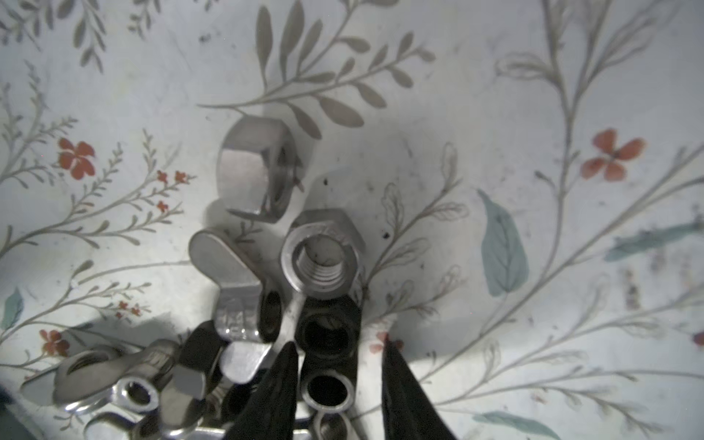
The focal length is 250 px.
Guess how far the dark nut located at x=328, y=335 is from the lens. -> About 87 millimeters from the camera.
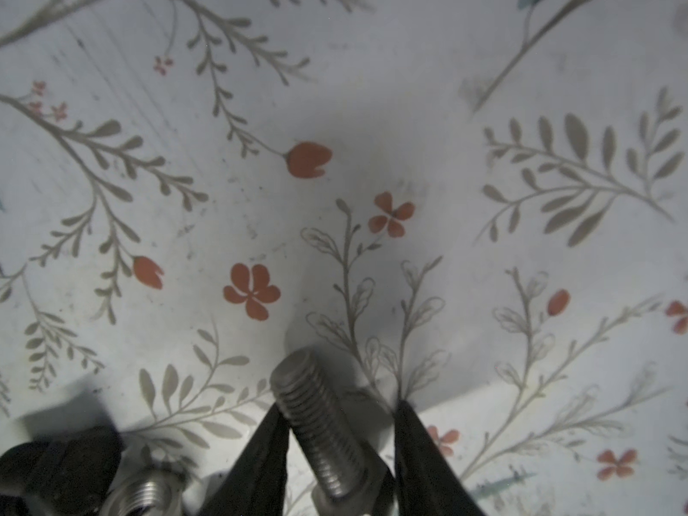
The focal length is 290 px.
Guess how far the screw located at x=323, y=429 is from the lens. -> About 83 millimeters from the camera.
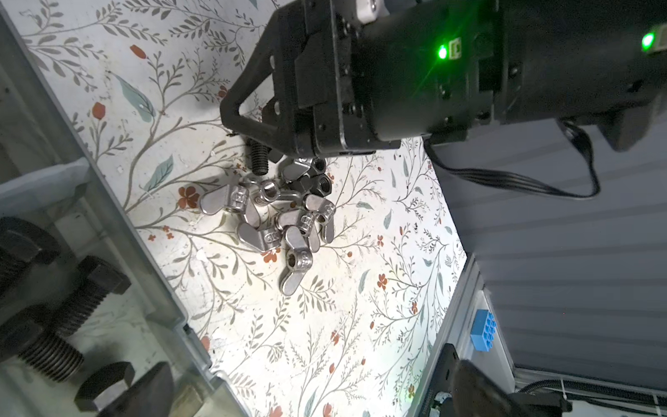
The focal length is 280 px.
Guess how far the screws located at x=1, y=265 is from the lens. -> About 109 millimeters from the camera.
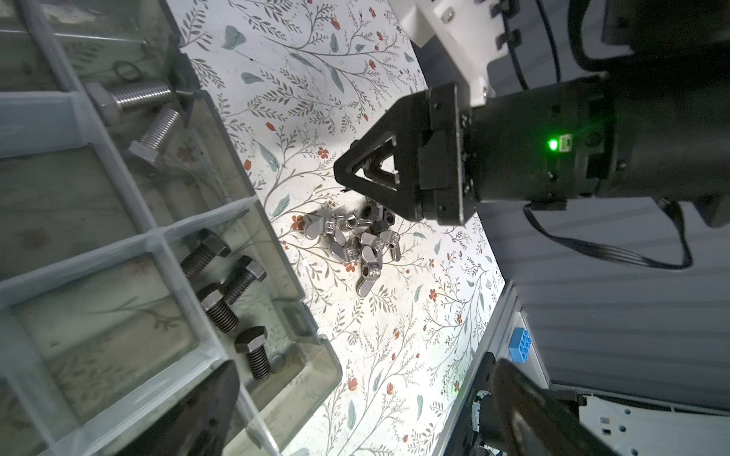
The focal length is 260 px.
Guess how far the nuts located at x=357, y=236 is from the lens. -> About 307 millimeters from the camera.
